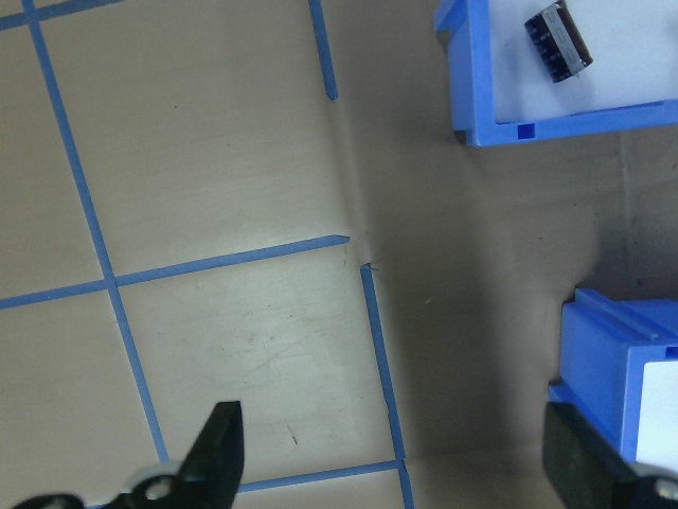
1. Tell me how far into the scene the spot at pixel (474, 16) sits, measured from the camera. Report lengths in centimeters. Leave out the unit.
31.8
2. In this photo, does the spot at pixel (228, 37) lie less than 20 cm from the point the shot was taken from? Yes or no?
no
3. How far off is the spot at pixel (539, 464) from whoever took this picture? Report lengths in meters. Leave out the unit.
0.459
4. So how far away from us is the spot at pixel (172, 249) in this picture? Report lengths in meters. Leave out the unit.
0.427
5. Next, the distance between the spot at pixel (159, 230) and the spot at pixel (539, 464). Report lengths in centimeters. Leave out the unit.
40.8
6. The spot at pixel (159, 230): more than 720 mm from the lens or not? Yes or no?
no
